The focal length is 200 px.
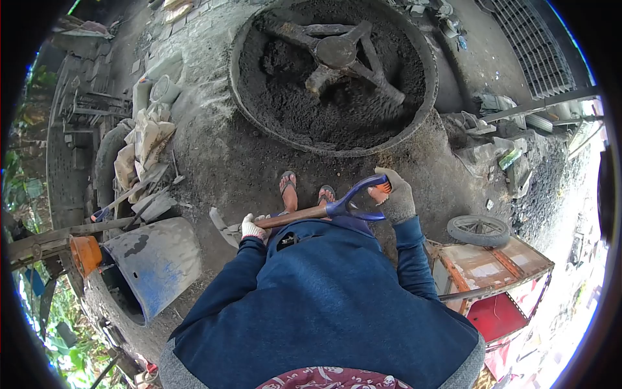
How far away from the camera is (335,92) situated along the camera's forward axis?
4.560 feet

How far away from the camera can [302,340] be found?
155mm

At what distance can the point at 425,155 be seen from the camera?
1236 mm

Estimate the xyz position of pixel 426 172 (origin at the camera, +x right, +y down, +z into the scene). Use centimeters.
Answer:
(84.0, -16.9, 124.1)

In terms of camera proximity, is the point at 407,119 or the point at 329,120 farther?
the point at 329,120

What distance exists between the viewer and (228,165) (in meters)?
1.35

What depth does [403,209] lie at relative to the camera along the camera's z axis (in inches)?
15.12

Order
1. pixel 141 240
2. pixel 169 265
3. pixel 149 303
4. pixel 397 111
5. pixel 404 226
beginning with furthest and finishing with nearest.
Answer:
1. pixel 397 111
2. pixel 169 265
3. pixel 141 240
4. pixel 149 303
5. pixel 404 226

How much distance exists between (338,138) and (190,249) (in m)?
1.36

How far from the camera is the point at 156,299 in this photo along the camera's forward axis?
78.8 centimetres

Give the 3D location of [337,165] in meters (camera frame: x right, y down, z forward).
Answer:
(0.190, -0.202, 1.301)

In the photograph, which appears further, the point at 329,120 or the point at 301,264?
the point at 329,120

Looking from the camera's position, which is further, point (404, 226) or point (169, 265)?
point (169, 265)

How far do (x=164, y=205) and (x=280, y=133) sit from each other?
1.18m

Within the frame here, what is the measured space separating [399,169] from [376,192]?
38.66 inches

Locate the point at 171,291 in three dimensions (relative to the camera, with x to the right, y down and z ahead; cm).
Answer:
(-89.2, 62.3, 96.4)

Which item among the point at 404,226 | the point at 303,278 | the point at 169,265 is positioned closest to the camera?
the point at 303,278

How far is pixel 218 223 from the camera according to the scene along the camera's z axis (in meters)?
0.81

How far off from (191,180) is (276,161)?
0.77m

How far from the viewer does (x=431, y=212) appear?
1271 millimetres

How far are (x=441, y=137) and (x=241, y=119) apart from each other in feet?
4.99

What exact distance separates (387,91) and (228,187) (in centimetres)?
133.3

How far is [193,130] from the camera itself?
1.40m
